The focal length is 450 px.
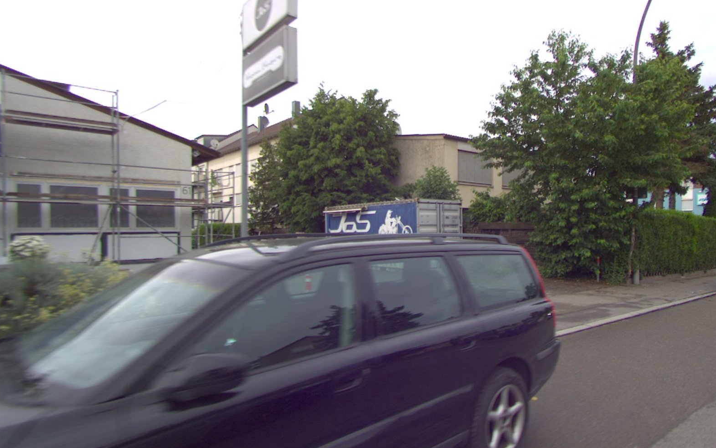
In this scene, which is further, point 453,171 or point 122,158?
point 453,171

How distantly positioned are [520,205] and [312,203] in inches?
398

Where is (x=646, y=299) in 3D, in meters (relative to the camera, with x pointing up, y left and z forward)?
(-1.65, -6.61, 9.99)

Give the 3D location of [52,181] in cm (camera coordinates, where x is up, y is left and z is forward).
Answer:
(115, 867, 1332)

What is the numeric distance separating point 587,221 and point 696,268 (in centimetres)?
785

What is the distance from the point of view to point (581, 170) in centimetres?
1263

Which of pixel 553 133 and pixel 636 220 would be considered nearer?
pixel 636 220

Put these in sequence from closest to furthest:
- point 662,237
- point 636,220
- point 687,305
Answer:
point 687,305, point 636,220, point 662,237

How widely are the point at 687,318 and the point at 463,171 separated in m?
15.5

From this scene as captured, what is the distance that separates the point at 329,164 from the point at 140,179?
8769 mm

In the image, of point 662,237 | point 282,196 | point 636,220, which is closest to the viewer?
point 636,220

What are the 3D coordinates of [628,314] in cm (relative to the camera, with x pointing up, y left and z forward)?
(-163, -508, 818)

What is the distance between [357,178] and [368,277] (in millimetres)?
17081

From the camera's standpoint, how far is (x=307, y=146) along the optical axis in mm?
24078

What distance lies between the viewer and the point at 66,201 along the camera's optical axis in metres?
13.0

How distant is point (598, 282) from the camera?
1296cm

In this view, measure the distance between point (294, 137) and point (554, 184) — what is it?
15.1 metres

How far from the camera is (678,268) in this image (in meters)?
15.2

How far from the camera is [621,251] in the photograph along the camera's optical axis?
42.6 feet

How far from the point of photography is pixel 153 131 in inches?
589

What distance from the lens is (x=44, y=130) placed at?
13207 millimetres

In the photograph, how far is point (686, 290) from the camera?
1156 cm
